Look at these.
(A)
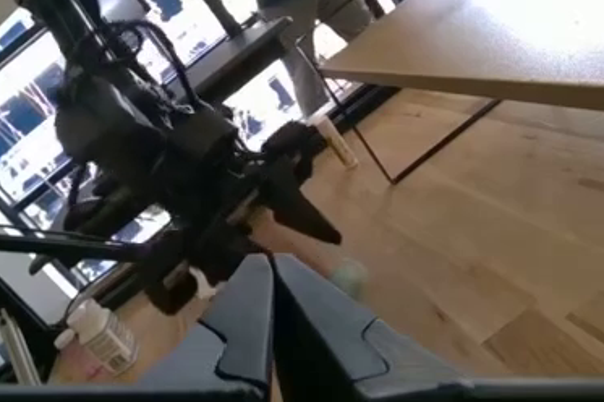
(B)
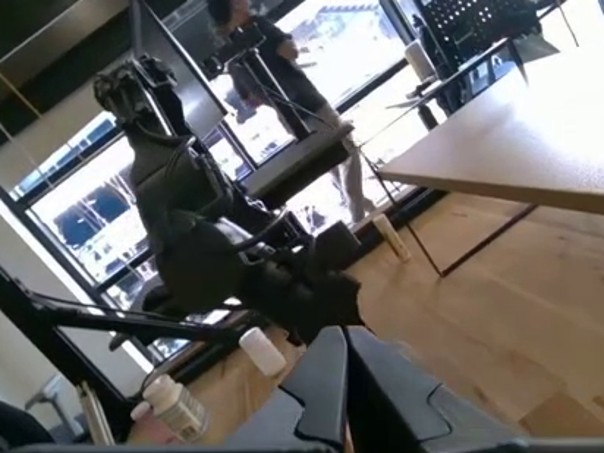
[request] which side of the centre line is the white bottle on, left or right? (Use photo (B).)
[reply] left
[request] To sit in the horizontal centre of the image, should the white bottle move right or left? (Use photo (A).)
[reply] right
